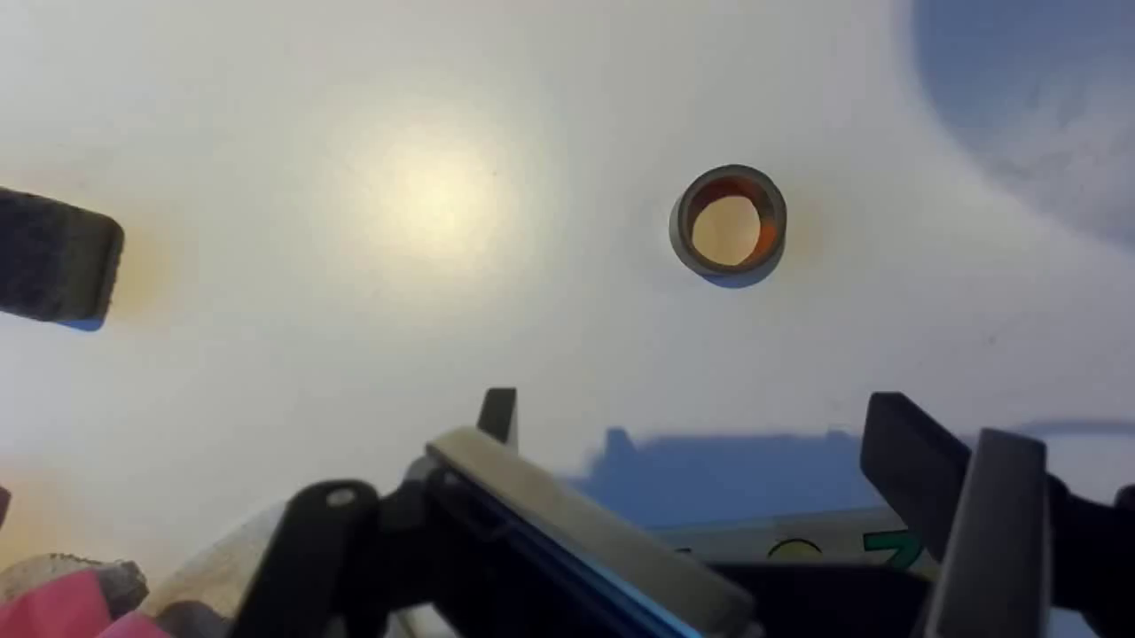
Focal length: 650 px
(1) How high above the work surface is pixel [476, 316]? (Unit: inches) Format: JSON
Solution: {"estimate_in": 0.0}
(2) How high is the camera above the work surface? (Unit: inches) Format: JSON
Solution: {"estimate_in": 11.8}
